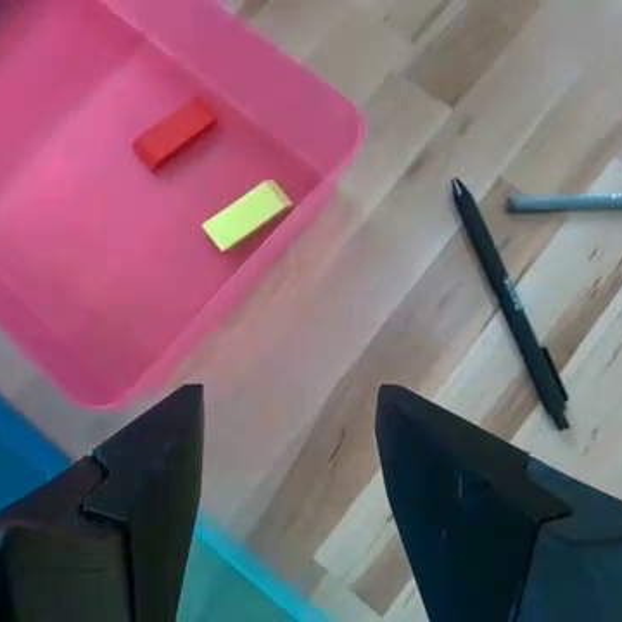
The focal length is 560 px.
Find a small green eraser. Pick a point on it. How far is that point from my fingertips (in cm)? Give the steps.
Where the fingertips would meet: pixel (301, 414), depth ≈ 11.0 cm
Small green eraser: pixel (232, 225), depth ≈ 31.4 cm
Ahead = object depth − fingertip depth = 31.4 − 11.0 = 20.4 cm
Right of the fingertips ≈ -1.9 cm
Down from the fingertips ≈ -7.0 cm
Straight-line distance = √(ahead² + right² + down²) = √(20.4² + (-1.9)² + (-7.0)²) = 21.7 cm
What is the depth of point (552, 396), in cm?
28.8
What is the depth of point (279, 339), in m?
0.309
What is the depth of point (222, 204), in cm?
32.6
